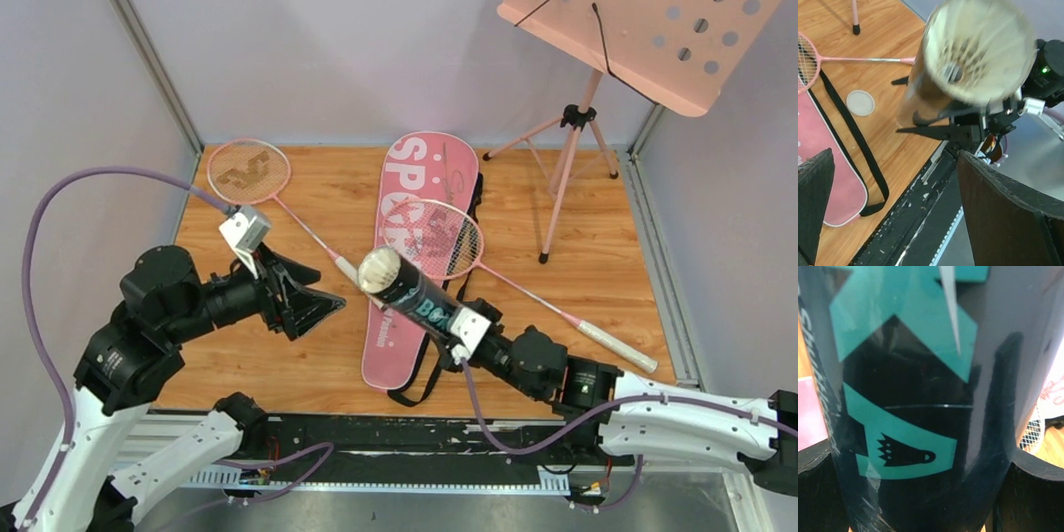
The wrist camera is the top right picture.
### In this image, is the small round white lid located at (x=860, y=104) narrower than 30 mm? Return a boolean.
False

